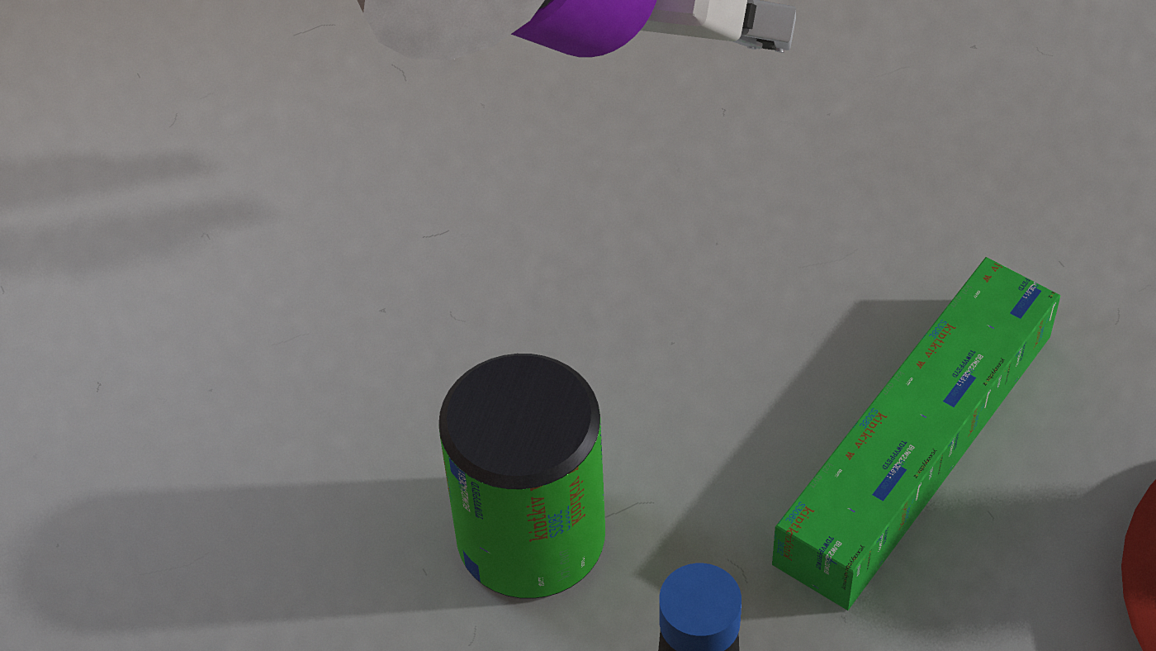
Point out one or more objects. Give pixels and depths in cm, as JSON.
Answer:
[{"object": "box", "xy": [914, 433], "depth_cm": 104.0}]

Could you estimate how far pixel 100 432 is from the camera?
1.10 meters

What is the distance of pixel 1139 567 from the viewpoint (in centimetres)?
101.2

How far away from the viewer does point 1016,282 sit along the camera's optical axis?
1.09 metres

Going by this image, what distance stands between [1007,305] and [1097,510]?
113 mm

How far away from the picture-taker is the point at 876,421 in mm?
1045

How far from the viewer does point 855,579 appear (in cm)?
100.7

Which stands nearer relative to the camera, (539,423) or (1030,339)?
(539,423)

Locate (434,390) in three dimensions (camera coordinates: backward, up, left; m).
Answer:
(-1.111, -0.034, 0.075)

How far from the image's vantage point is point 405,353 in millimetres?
1126

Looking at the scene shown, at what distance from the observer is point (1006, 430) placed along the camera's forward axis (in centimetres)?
108.5

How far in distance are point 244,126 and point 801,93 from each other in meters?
0.32

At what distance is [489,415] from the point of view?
3.177 feet

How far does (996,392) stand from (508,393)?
0.854 ft

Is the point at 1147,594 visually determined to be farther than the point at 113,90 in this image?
No

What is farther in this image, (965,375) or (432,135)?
(432,135)

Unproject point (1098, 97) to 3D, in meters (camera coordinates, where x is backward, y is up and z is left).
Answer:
(-1.216, 0.131, -0.298)

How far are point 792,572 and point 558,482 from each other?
148 millimetres
